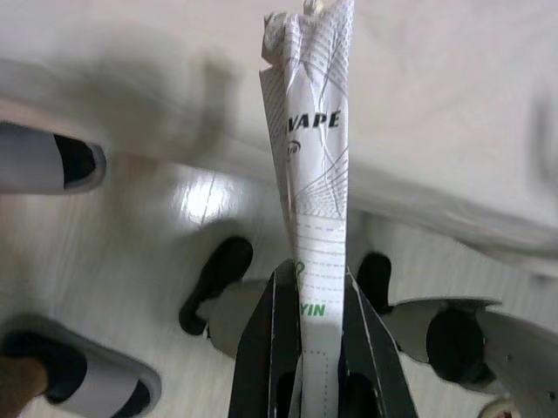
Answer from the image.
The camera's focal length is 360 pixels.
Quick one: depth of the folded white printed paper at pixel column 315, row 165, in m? 0.07 m.
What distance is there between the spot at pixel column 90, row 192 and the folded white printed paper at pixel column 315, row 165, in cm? 58 cm.
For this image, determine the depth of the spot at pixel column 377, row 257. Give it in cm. 71 cm.
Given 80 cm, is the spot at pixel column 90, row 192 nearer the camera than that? Yes.
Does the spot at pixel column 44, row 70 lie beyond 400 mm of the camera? No.
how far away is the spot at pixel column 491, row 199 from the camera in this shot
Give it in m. 0.27 m.
